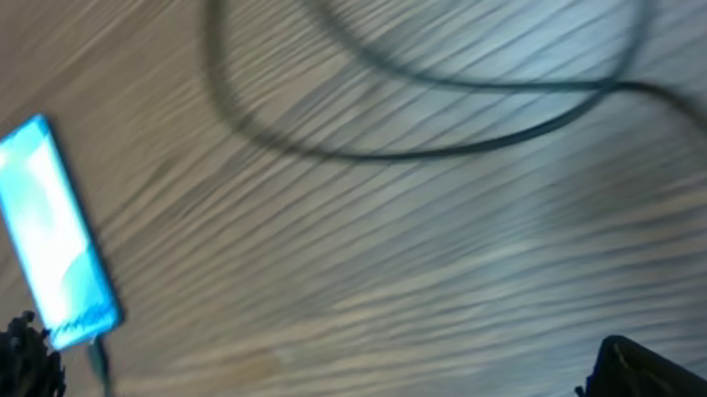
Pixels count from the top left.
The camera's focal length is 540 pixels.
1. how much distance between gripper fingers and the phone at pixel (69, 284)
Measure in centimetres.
34.4 cm from the fingertips.
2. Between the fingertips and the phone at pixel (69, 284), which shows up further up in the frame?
The phone at pixel (69, 284) is further up in the frame.
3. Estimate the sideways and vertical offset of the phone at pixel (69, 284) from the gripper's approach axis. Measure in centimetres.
You'd move 18.8 cm left and 16.4 cm down.
